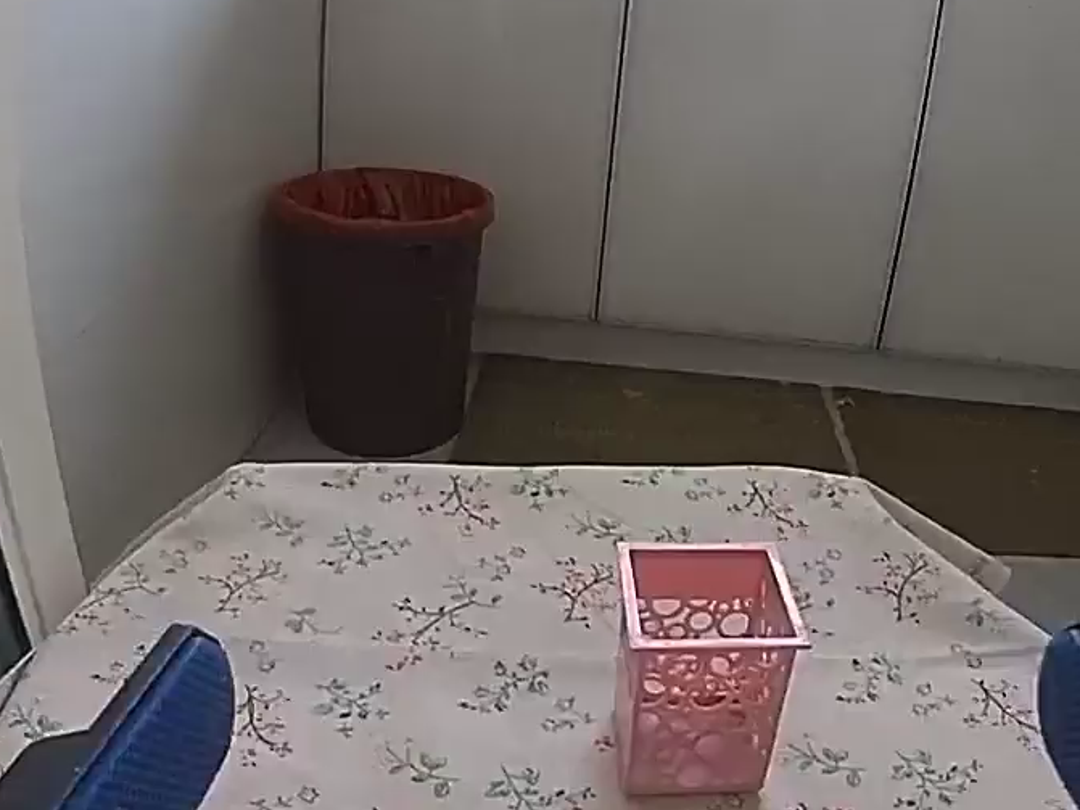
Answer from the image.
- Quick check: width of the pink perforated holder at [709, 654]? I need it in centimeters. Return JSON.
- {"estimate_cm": 8}
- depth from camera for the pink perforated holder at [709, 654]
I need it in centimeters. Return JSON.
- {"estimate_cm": 41}
